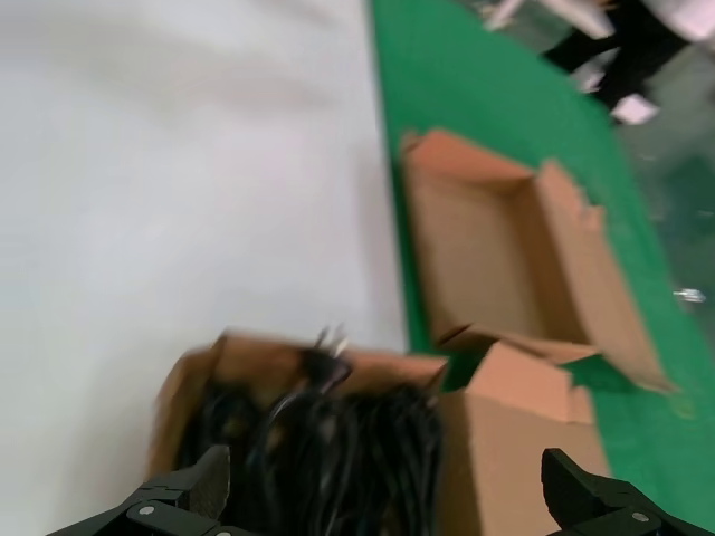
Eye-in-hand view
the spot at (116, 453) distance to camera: 255 millimetres
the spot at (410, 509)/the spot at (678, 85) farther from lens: The spot at (678, 85)
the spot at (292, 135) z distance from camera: 458 millimetres
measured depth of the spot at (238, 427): 280 millimetres
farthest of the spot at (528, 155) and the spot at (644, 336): The spot at (528, 155)
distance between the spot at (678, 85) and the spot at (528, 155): 5496 millimetres
